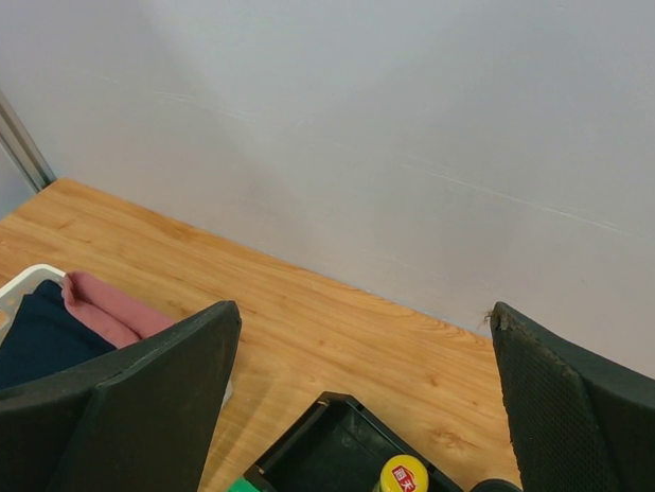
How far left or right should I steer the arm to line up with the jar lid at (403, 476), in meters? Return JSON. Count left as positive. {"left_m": -0.023}
